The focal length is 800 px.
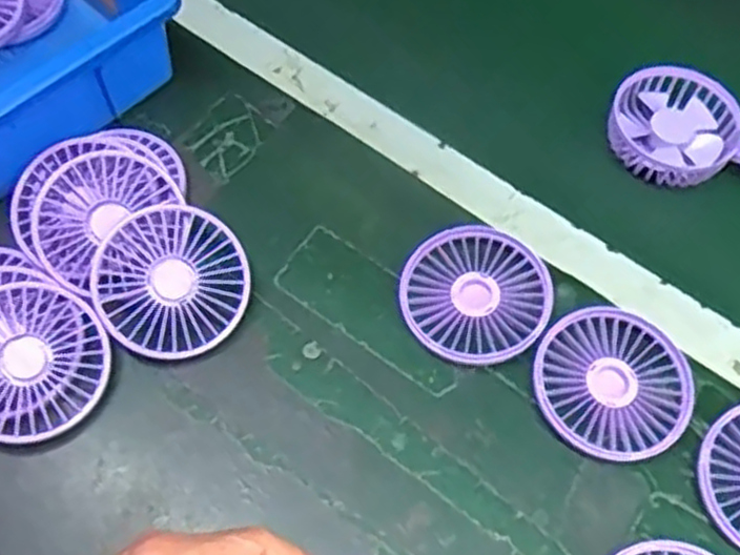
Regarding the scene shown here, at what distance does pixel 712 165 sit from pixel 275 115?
30.2 cm

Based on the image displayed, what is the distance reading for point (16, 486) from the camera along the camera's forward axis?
0.432 meters

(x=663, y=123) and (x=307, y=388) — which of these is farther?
(x=663, y=123)

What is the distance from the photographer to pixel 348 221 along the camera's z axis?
0.515 m

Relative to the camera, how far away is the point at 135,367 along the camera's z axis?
0.458 meters

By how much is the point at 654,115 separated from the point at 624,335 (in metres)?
0.188

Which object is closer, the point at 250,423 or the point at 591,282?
the point at 250,423

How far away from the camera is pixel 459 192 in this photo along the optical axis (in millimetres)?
538

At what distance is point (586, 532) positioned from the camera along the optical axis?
0.431 meters

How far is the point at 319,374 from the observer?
1.534 ft

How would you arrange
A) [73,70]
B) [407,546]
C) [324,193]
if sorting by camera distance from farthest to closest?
1. [324,193]
2. [73,70]
3. [407,546]

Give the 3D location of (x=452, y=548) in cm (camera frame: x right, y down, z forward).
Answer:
(4.4, 14.3, 42.4)

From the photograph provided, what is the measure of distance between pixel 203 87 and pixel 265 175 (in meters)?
0.084

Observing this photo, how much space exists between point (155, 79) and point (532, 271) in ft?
0.931

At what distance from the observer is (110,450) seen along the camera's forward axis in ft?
1.444

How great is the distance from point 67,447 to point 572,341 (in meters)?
0.292

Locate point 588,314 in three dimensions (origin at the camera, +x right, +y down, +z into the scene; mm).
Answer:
(128, 22, 472)

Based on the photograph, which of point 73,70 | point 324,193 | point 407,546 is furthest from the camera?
point 324,193

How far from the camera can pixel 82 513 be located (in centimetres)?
42.5

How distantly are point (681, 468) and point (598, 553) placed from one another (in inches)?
2.62

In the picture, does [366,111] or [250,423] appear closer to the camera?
[250,423]

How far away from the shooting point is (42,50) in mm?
585

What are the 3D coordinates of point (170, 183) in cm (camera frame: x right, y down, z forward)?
(-12.0, -5.7, 48.4)
